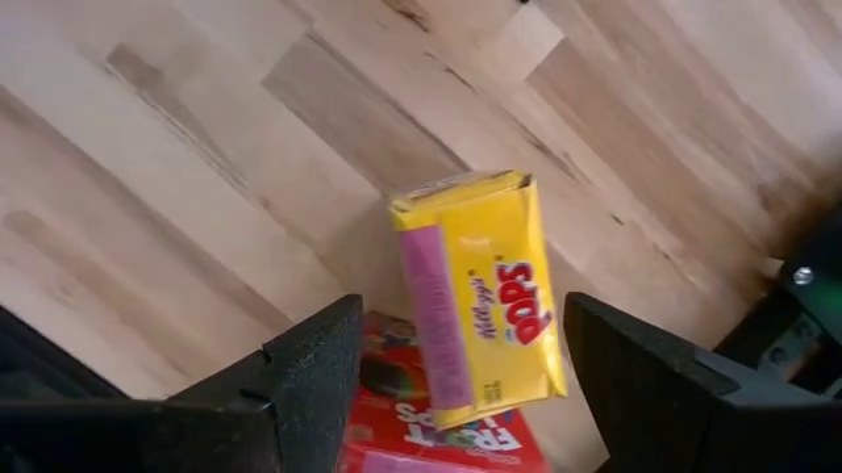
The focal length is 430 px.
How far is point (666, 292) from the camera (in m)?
0.253
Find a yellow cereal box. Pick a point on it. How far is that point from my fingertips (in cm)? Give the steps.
Where the fingertips would meet: at (469, 308), depth ≈ 10.9 cm
Yellow cereal box: at (480, 315), depth ≈ 11.6 cm
Forward = object depth - fingertip depth = 11.6 - 10.9 = 0.7 cm
Right of the fingertips ≈ 0.4 cm
Down from the fingertips ≈ 0.3 cm
Straight-line distance = √(forward² + right² + down²) = √(0.7² + 0.4² + 0.3²) = 0.9 cm
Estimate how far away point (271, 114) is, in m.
0.223
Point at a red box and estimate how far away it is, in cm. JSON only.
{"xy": [434, 440], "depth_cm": 13.8}
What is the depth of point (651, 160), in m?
0.242
